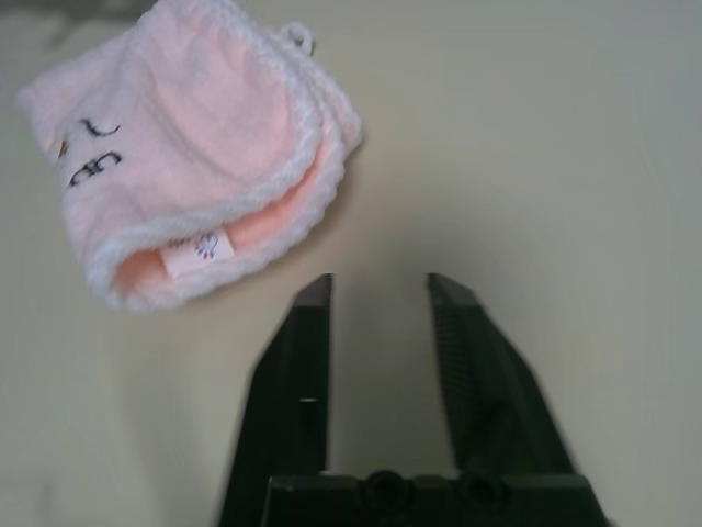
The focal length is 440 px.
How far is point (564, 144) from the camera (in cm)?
18.2
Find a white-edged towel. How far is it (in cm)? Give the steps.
Position in the image: (188, 165)
Edges: (64, 218), (323, 69)
Span in pixels = √((323 − 64)² + (218 − 69)²) = 299 px
Physical span ≈ 12.7 cm
Depth = focal length × physical span / span in pixels = 440 × 12.7 / 299 = 18.7 cm
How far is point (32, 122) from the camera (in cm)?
21.7
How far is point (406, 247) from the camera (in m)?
0.176
